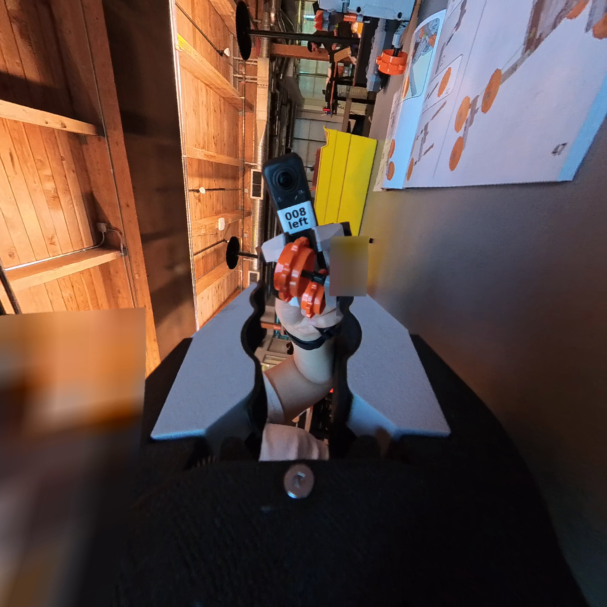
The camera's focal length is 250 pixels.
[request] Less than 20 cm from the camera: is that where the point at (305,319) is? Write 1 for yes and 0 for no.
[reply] 0
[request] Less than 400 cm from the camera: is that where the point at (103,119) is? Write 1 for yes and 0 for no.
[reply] 1
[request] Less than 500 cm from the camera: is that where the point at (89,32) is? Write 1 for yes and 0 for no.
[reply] 1
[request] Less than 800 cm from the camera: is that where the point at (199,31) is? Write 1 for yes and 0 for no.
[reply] 1
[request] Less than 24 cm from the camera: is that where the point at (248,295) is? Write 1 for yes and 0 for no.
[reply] 1
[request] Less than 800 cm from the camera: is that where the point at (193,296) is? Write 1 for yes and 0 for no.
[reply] 1
